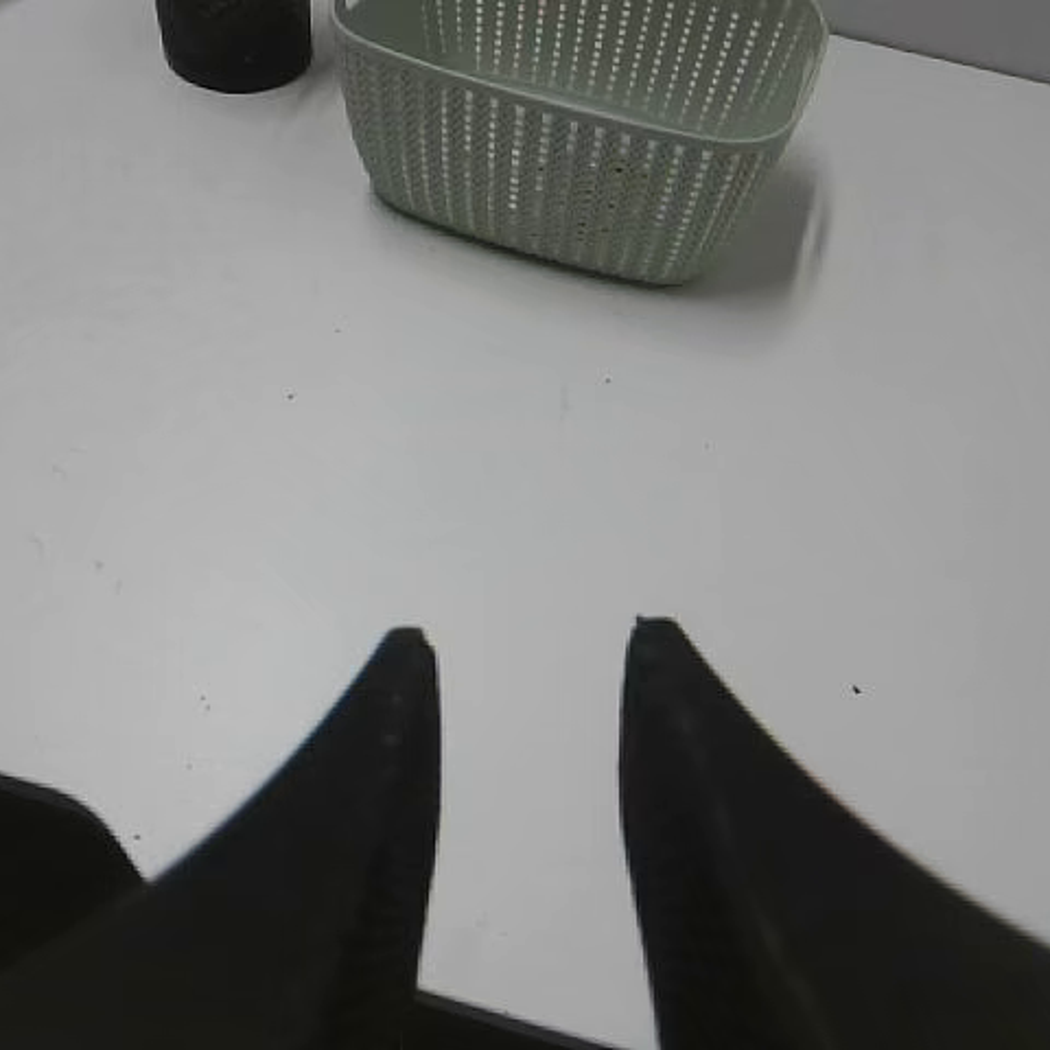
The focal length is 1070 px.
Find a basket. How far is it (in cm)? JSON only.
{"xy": [574, 121], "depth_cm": 42.1}
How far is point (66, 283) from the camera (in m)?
0.462
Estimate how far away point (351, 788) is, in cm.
8.4
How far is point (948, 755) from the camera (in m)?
0.369
